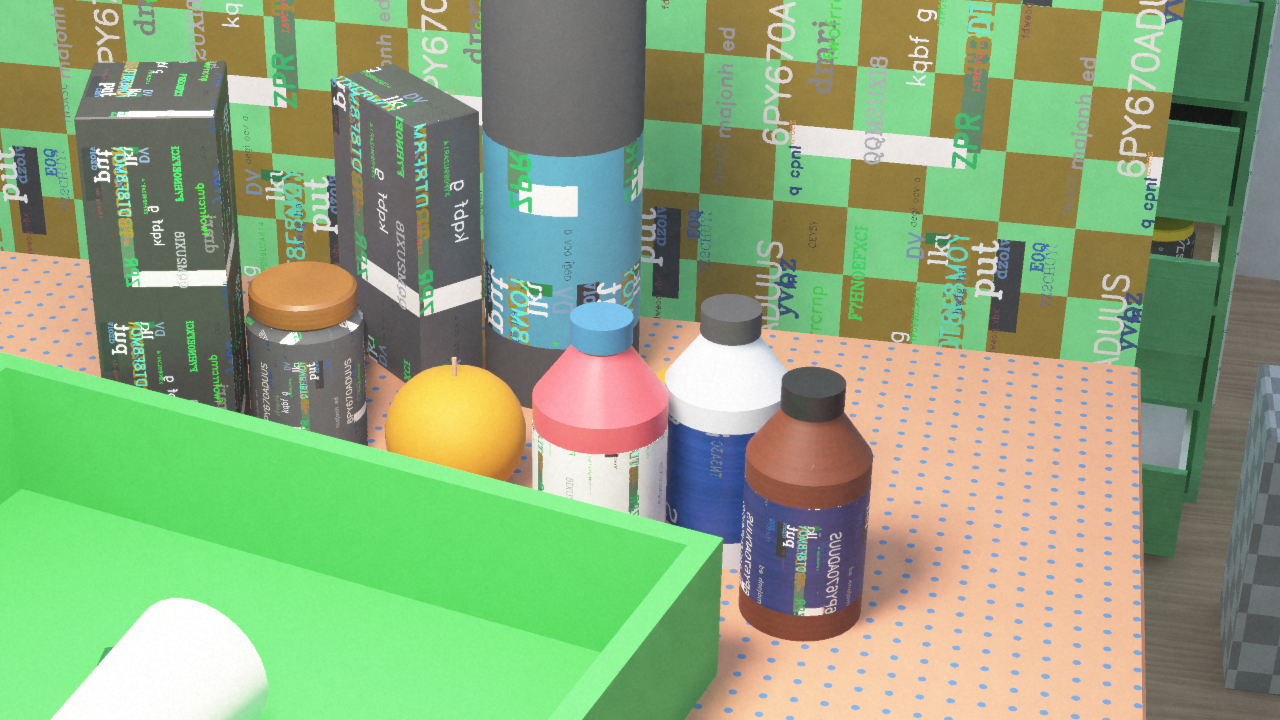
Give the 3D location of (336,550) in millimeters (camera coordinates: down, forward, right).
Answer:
(93, 1118, -148)

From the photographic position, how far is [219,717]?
0.964 meters

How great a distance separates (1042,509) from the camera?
3.938ft

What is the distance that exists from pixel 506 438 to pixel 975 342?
508mm

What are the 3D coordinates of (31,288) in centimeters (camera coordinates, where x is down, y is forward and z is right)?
(-4.4, 140.2, -37.3)

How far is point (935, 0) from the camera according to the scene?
4.814 feet

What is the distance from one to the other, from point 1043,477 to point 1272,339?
2.166 meters

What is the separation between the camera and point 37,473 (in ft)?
3.880

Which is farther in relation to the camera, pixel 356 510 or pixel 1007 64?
pixel 1007 64

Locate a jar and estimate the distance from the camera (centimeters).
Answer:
(307, 350), 117.2 centimeters

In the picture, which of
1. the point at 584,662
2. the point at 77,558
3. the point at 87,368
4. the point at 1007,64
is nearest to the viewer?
the point at 584,662

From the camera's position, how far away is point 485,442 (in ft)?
3.804

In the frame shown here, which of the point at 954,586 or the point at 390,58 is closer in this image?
the point at 954,586

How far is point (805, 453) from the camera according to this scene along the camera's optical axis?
1.051 meters

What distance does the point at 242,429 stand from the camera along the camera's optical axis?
110.9cm

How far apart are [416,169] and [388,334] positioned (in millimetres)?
119

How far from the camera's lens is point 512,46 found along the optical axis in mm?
1186

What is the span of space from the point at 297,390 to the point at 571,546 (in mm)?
206
